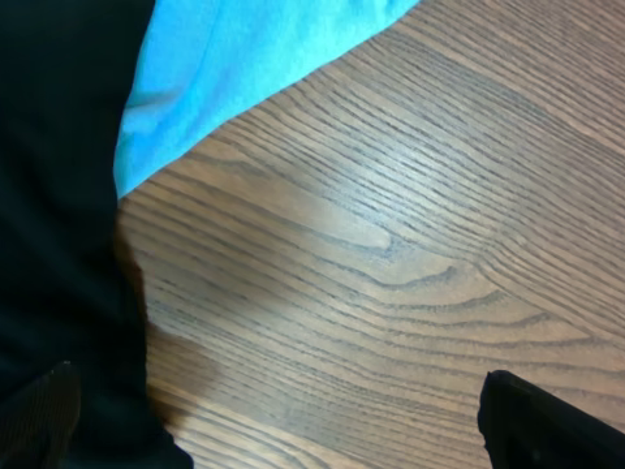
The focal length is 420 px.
(1) Where is the black cloth at <0, 297> left-right relative to the gripper fingers, and how far in centimeters?
Solution: For the black cloth at <0, 297>: 12.0 cm to the left.
(2) In the approach direction, what's the distance between the fingertips and the black cloth at <0, 297> in centimeters?
Solution: 7.9 cm from the fingertips.
